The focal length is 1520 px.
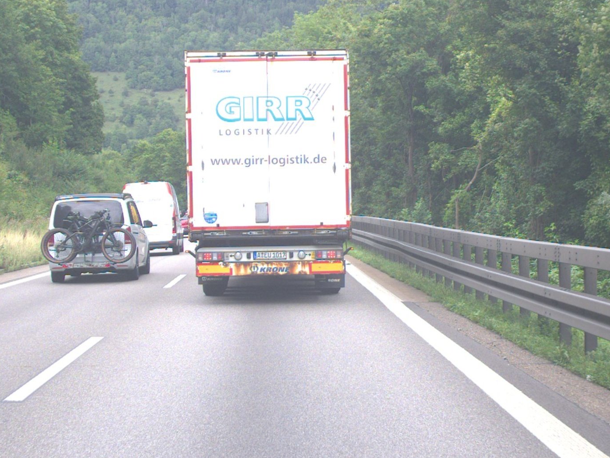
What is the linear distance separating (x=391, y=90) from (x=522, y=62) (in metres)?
26.0

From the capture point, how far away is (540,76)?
139 feet

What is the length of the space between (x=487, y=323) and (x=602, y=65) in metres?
21.8

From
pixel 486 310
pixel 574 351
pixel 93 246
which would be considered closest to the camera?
pixel 574 351

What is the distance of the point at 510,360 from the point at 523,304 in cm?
247

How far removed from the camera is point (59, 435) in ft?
33.3

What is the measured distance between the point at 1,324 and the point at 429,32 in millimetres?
43895

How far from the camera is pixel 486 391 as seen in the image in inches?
500

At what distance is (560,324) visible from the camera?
17.8m

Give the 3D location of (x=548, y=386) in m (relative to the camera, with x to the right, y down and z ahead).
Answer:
(2.08, 1.34, 12.98)

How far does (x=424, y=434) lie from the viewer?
406 inches

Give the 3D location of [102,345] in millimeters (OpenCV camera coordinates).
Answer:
(-2250, 1279, 16804)

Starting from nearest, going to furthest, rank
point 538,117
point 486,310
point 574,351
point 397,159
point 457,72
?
point 574,351, point 486,310, point 538,117, point 457,72, point 397,159

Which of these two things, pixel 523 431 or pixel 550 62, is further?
pixel 550 62

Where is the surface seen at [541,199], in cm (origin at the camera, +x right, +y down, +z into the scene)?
(676, -84, 4340)

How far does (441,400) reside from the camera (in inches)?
478

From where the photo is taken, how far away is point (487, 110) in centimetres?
5911

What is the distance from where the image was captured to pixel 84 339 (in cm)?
1757

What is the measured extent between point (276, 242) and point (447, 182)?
1594 inches

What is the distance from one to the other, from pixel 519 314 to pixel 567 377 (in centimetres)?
621

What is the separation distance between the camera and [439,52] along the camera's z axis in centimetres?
6047

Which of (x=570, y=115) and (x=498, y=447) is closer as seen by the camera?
(x=498, y=447)

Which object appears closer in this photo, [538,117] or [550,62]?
[550,62]
